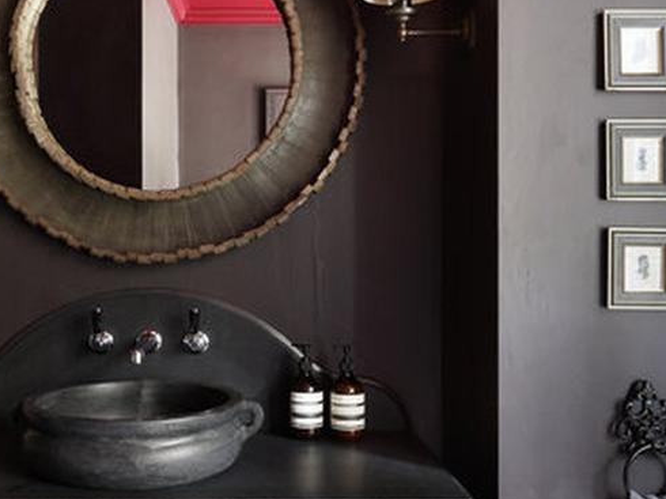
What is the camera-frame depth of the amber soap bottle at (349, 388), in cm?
216.4
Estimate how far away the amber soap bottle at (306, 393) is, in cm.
217.8
